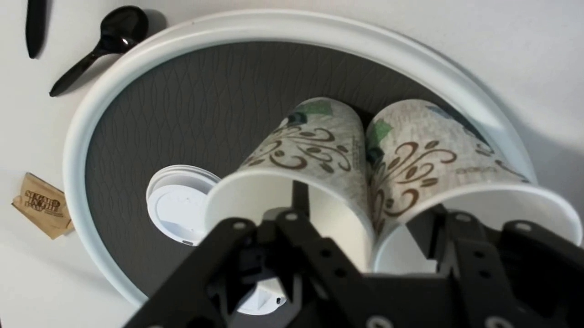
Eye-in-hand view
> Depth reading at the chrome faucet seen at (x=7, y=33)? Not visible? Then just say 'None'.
None
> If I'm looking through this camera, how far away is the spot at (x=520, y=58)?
8.9 inches
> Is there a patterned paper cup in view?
yes
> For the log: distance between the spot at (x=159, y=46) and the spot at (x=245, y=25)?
2.5 inches
